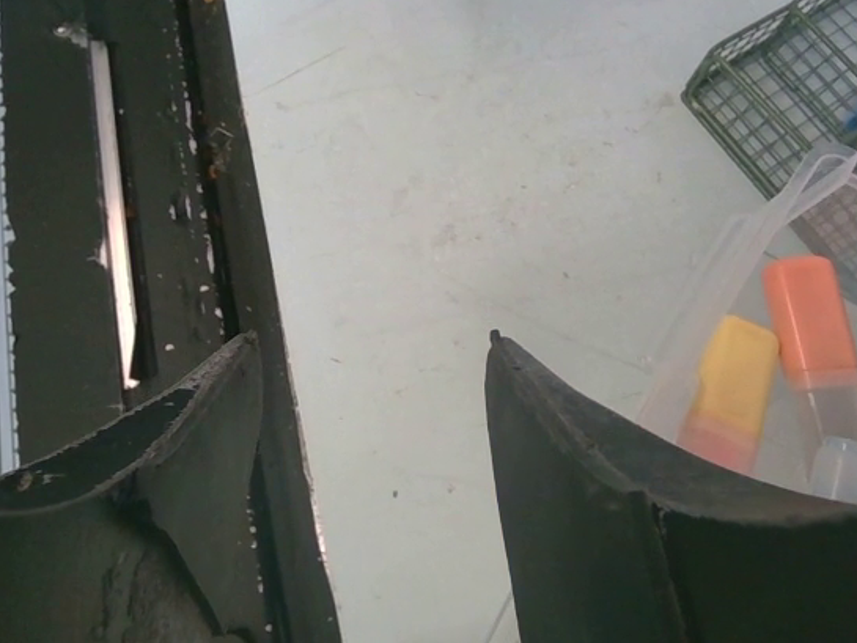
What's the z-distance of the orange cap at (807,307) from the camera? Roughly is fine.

About 23 cm from the camera.

